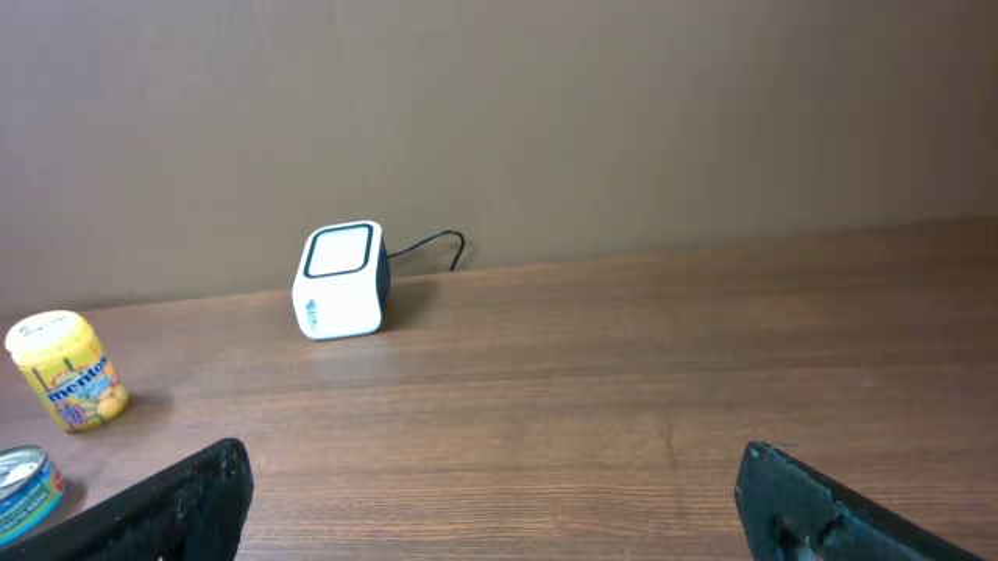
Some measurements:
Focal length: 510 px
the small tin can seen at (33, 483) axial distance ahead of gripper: 18.6 cm
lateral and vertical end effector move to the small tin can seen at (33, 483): left by 32.4 cm; down by 20.5 cm
